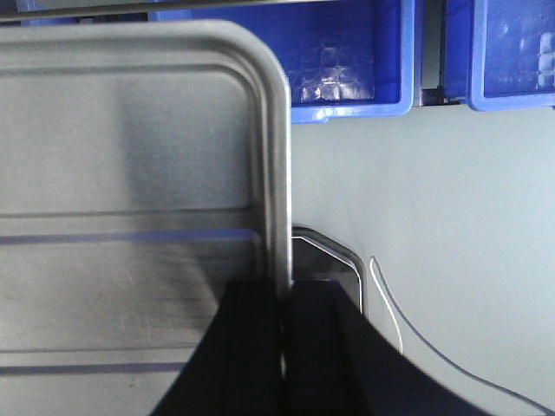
What's the camera's distance to the point at (364,178) in inches?
Answer: 38 inches.
Measure the straight-line distance from the point at (352,279) to the point at (255,245). (in inches)
Answer: 41 inches.
How far back from the lens is the point at (266,261) in inches?
Answer: 5 inches.
Along the viewing direction, how far away is the point at (312,133) in inches?
Answer: 42 inches.
How do the point at (352,279) and the point at (180,248) compare, which is closer to the camera?
Answer: The point at (180,248).
is the point at (295,76) further away than 90 inches from cam
Reply YES or NO.
Answer: NO.
How far into the scene is the point at (255,245), counting from the camera in inches?
Answer: 5 inches.
